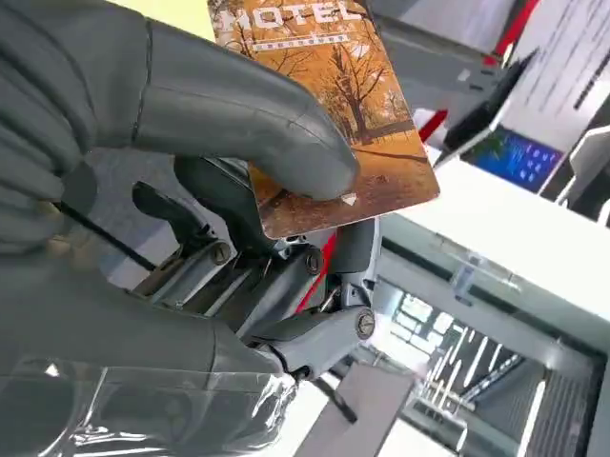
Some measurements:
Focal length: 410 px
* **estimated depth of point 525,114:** 25 ft
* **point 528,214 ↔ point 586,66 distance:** 15 ft
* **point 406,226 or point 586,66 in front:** point 406,226
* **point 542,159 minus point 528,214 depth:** 14 ft
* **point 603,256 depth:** 10 ft
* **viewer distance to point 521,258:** 10 ft
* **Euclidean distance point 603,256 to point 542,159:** 17 ft
